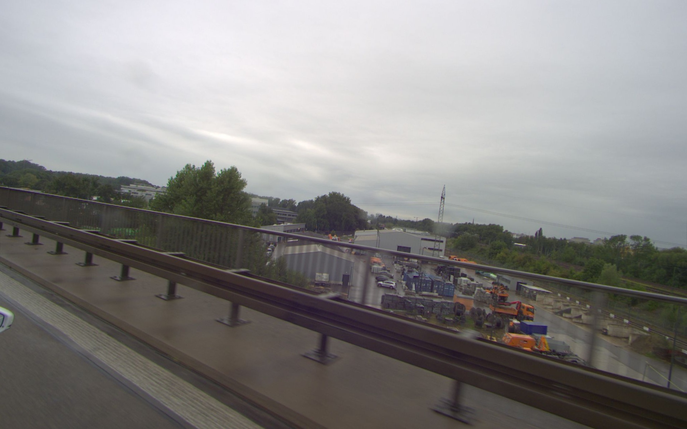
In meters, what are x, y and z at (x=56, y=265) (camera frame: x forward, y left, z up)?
(6.17, 5.03, -0.69)

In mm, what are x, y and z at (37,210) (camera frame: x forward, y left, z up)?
(10371, 9044, 382)

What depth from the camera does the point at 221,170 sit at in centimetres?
3493

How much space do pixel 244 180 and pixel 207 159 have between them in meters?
4.11

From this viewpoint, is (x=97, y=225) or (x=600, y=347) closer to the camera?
(x=97, y=225)

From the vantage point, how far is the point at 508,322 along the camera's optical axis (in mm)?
58711

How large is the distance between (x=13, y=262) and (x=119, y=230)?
182 centimetres

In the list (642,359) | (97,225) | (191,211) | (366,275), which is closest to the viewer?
(366,275)

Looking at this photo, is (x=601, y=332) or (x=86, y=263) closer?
(x=86, y=263)

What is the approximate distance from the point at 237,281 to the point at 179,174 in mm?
12666

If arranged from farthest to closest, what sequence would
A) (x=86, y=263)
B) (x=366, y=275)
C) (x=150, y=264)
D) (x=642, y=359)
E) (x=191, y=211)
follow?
(x=642, y=359), (x=191, y=211), (x=86, y=263), (x=150, y=264), (x=366, y=275)

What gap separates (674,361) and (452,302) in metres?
31.6

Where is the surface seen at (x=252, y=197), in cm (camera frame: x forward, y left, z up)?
(3653, 960, 269)

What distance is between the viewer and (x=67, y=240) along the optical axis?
6094 mm

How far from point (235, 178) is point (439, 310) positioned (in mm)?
42592

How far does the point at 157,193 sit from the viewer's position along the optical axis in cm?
3631

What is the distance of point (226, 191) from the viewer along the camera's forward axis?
3605cm

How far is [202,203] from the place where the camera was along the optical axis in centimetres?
3668

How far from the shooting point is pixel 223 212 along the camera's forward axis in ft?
125

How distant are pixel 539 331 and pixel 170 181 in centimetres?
5424

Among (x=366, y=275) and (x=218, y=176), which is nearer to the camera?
(x=366, y=275)

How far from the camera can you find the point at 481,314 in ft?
201

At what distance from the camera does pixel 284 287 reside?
60.1 m
